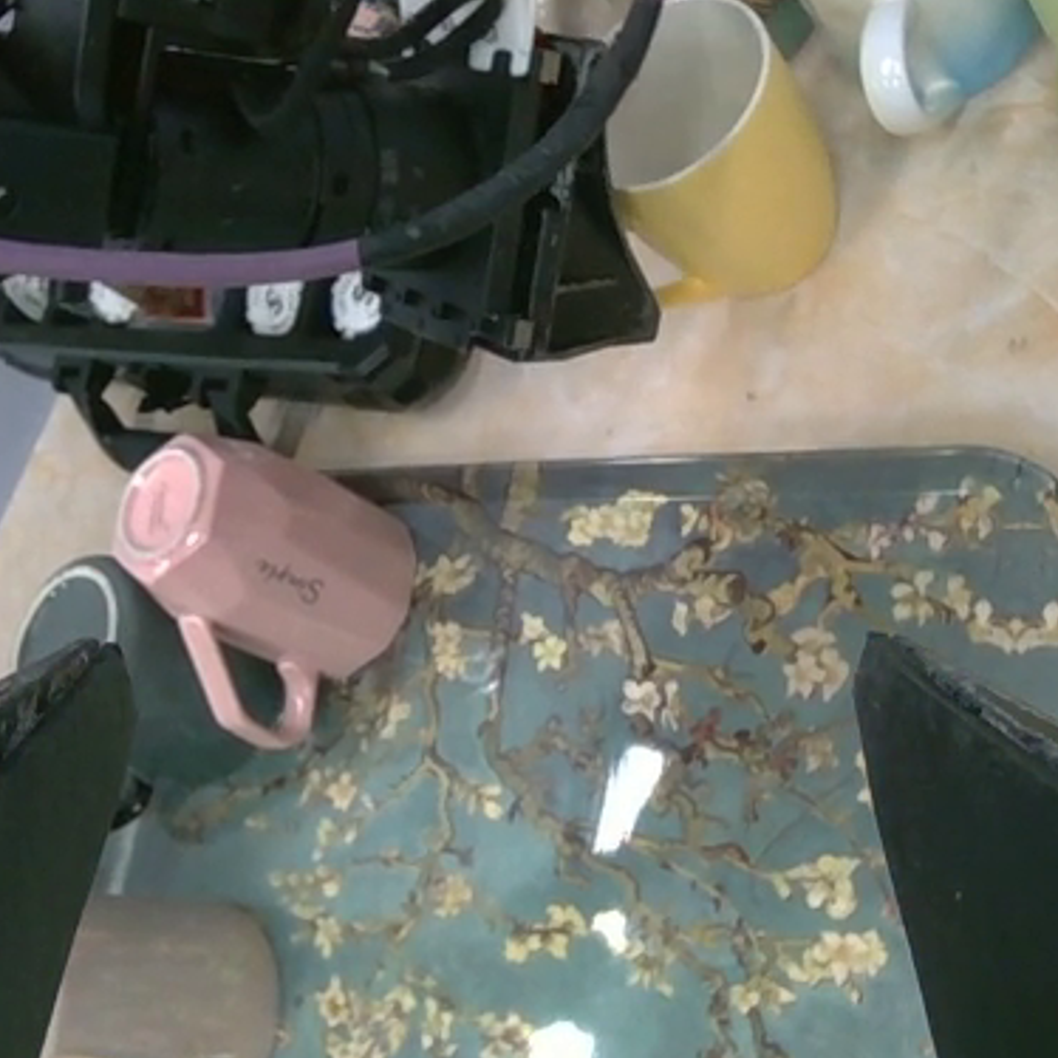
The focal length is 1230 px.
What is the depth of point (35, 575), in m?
0.709
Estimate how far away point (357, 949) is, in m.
0.492
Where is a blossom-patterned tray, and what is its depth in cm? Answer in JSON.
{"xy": [553, 864], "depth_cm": 45.7}
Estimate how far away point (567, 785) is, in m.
0.465
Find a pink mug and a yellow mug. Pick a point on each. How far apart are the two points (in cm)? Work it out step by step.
Pink mug: pixel (261, 553), depth ≈ 47.4 cm
Yellow mug: pixel (719, 159), depth ≈ 40.5 cm
Difference across the image ≈ 21.3 cm
Depth difference = 47.4 - 40.5 = 6.9 cm
Total distance = √(difference across the image² + depth difference²) = √(21.3² + 6.9²) = 22.4 cm
